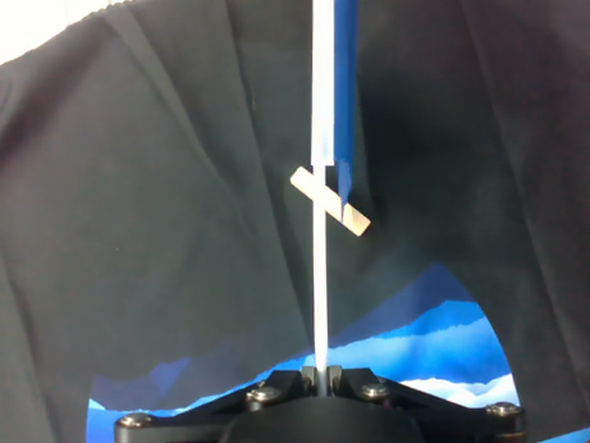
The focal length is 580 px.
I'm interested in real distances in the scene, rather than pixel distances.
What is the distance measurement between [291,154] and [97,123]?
0.168 m

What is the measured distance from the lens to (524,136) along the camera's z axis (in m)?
0.491

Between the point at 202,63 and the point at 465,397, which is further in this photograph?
the point at 202,63

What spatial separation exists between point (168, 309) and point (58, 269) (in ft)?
0.323

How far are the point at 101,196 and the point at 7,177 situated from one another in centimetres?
8.1

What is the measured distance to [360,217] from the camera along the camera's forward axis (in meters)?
0.473

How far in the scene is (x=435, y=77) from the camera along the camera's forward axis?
0.499 meters

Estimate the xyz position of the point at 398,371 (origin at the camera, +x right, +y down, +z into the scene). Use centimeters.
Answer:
(8.7, 12.6, 48.2)

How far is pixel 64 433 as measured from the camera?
0.492 meters

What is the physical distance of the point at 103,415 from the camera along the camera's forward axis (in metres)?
0.492

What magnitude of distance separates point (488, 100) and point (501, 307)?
179 millimetres

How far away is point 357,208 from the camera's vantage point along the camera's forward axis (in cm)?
49.4

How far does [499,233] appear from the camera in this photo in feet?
1.594

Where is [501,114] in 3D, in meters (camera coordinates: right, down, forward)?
(0.179, -0.093, 0.493)

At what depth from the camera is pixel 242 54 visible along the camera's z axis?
50.9 centimetres

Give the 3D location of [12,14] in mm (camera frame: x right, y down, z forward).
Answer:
(-245, -180, 519)

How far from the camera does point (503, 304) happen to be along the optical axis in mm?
481

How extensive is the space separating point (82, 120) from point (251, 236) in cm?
17.6

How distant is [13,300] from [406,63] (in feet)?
1.279
